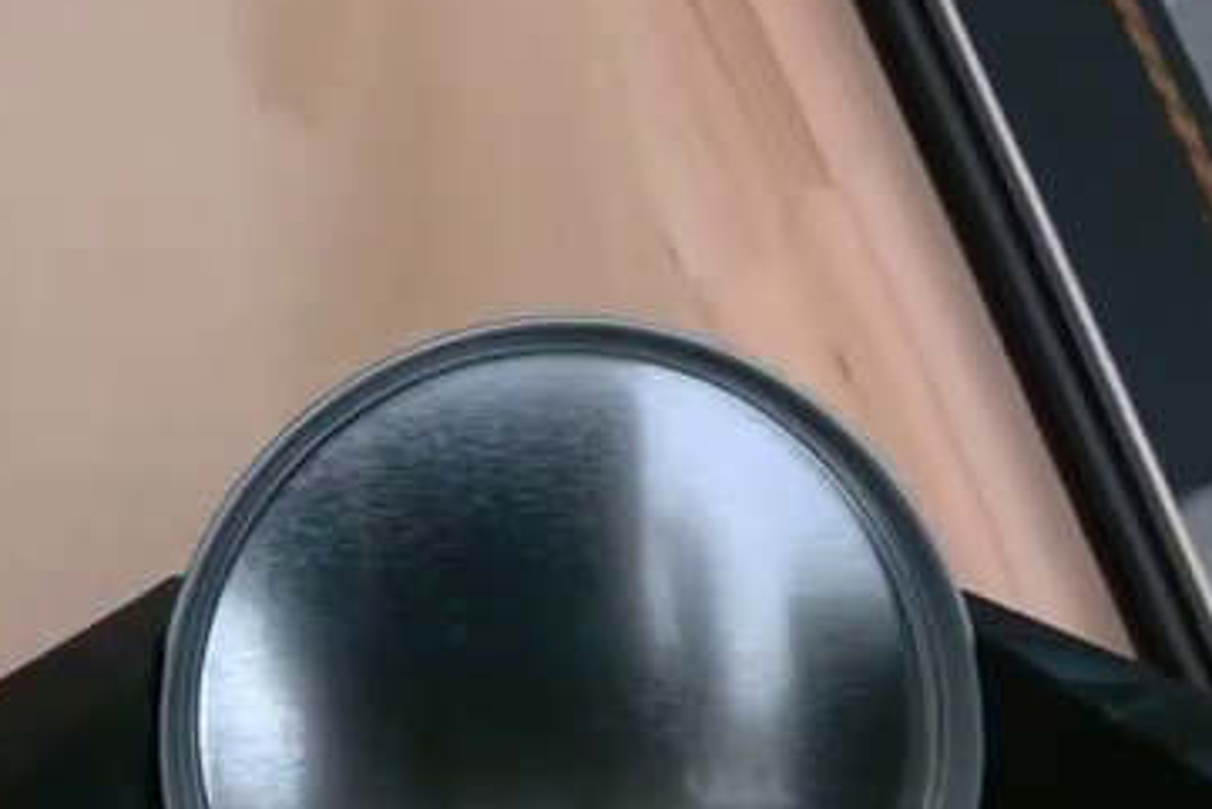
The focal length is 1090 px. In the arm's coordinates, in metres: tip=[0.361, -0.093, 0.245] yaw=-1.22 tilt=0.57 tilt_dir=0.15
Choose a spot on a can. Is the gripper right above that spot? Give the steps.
Can: at (569, 673)
Going straight down, the gripper lands at: (563, 614)
Error right in the picture ≈ -0.003 m
Error up in the picture ≈ -0.005 m
Picture right, in the arm's axes = (cos(yaw), sin(yaw)) = (cos(-1.22), sin(-1.22)) = (0.344, -0.939)
Picture up, in the arm's axes = (-sin(yaw), cos(yaw)) = (0.939, 0.344)
Move = error right * picture right + error up * picture up = -0.003 * (0.344, -0.939) + (-0.005) * (0.939, 0.344) = (-0.006, 0.001) m
New position = tip + move = (0.361, -0.093) + (-0.006, 0.001) = (0.355, -0.092) m
Length of the move = sqrt((-0.006)^2 + 0.001^2) = 0.006 m
Lined up (within 0.02 m)? 0.006 < 0.02, so yes
